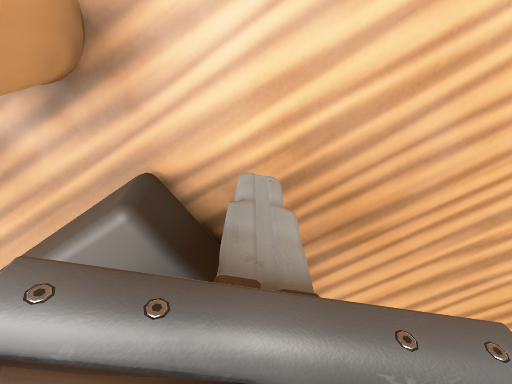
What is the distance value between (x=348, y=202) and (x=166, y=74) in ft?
0.425

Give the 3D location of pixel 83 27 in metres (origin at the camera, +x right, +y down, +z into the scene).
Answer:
(-0.081, -0.077, 0.141)

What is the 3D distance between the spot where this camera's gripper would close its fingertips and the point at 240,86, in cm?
5.6

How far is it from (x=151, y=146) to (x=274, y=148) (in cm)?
7.0

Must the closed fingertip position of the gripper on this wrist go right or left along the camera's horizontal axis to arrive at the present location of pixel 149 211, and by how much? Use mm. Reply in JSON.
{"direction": "left", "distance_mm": 54}

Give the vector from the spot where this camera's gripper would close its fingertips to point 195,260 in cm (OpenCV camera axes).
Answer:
(-3.4, 3.8, 1.3)

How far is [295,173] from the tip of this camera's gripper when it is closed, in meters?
0.039

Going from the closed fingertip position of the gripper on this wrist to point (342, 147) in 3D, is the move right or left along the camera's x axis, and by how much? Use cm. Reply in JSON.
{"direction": "right", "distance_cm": 4.9}

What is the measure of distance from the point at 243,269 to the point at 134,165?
119 mm

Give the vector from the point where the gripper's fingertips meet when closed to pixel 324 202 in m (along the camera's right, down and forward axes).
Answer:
(0.043, 0.007, 0.039)

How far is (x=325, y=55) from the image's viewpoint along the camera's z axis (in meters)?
0.150

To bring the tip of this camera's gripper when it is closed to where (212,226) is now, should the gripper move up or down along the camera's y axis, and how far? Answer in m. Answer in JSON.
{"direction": "down", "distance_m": 0.023}

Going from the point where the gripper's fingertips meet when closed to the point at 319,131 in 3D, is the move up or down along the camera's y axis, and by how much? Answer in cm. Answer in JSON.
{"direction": "up", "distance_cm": 3.4}

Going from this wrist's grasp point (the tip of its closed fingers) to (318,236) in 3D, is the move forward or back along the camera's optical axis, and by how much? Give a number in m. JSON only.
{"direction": "forward", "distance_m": 0.052}

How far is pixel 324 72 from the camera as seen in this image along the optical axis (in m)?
0.154

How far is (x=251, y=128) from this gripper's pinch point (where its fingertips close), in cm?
3.8

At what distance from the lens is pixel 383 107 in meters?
0.163

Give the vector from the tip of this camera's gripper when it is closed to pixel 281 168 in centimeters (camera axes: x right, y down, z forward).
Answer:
(1.5, -1.4, 2.7)

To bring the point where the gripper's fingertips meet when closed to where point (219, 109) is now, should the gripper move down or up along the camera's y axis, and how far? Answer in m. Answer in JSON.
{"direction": "up", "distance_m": 0.044}

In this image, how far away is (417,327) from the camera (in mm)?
66
